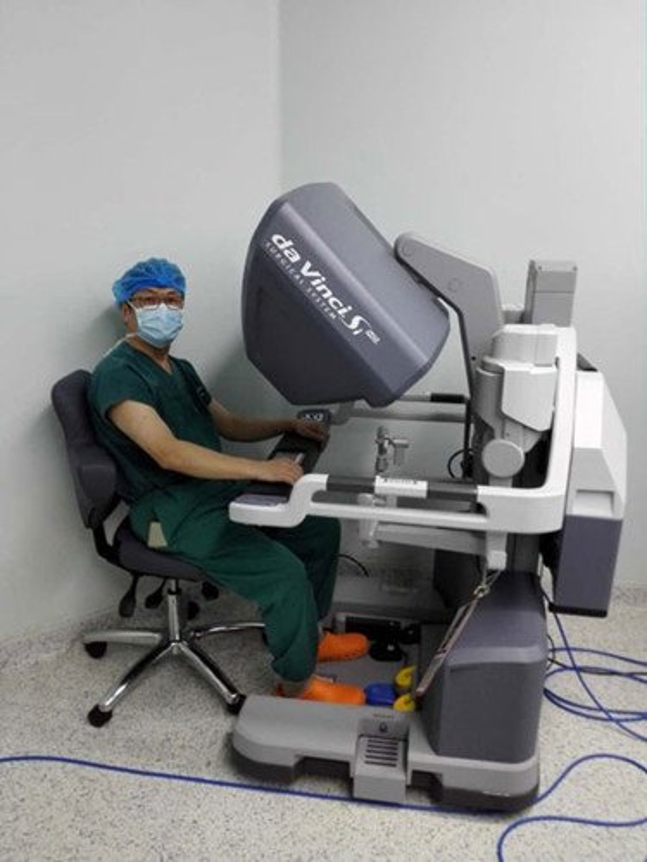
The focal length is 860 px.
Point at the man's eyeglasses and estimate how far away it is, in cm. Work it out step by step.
Pixel: (157, 302)
Opposite edges: (130, 300), (183, 302)
Span in pixels = sqrt((183 - 130)^2 + (302 - 300)^2) = 53 px
Actual span: about 14.7 cm
Distance = focal length * actual span / span in pixels = 860 * 14.7 / 53 = 238.5 cm
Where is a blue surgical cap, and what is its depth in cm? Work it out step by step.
Pixel: (149, 278)
Opposite edges: (113, 287), (180, 271)
Span in pixels = sqrt((180 - 113)^2 + (287 - 271)^2) = 69 px
Actual span: about 18.9 cm
Distance = focal length * actual span / span in pixels = 860 * 18.9 / 69 = 235.6 cm
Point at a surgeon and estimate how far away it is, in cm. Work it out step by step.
Pixel: (209, 480)
Opposite edges: (113, 287), (351, 704)
Span in pixels = sqrt((351 - 113)^2 + (704 - 287)^2) = 480 px
Actual span: about 131.2 cm
Distance = focal length * actual span / span in pixels = 860 * 131.2 / 480 = 235.1 cm
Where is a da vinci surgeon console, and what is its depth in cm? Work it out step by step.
Pixel: (468, 519)
Opposite edges: (406, 235), (473, 804)
Span in pixels = sqrt((473 - 406)^2 + (804 - 235)^2) = 573 px
Actual span: about 134.2 cm
Distance = focal length * actual span / span in pixels = 860 * 134.2 / 573 = 201.4 cm
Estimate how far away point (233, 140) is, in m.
2.681
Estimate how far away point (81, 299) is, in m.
2.509
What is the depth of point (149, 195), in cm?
255.5
